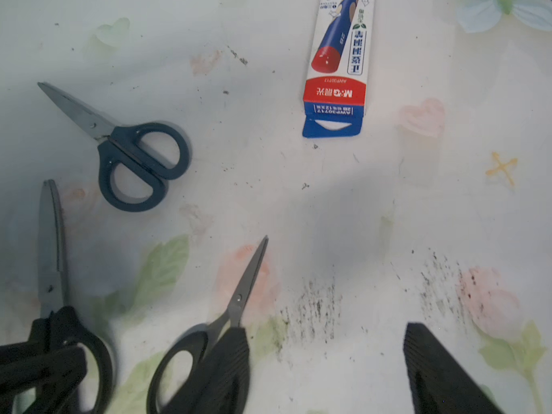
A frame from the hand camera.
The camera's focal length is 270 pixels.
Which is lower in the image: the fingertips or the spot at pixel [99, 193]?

the fingertips

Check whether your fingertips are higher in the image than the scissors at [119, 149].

no

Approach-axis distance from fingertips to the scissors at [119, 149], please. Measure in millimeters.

137 mm

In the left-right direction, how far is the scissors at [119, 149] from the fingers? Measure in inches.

6.2 in left

